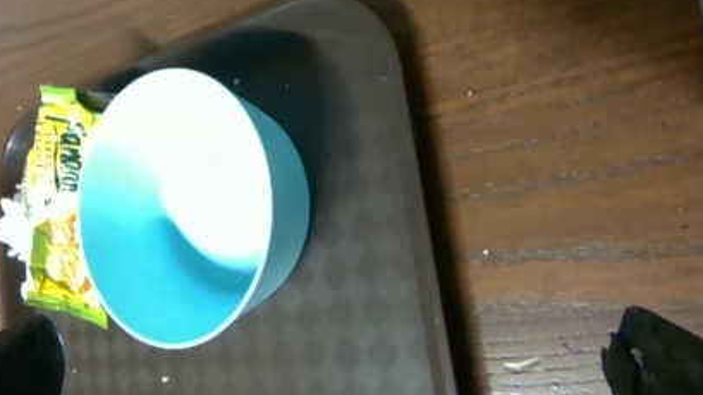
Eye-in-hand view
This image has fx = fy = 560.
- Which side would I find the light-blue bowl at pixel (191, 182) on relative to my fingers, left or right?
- Left.
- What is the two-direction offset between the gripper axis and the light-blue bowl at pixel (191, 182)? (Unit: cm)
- Left by 7.2 centimeters, then down by 6.3 centimeters.
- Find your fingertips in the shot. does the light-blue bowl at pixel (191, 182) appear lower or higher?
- Higher.
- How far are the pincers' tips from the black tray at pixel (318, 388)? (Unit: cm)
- About 16.8 centimeters.
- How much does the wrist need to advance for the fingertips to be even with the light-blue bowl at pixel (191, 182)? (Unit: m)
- About 0.189 meters.
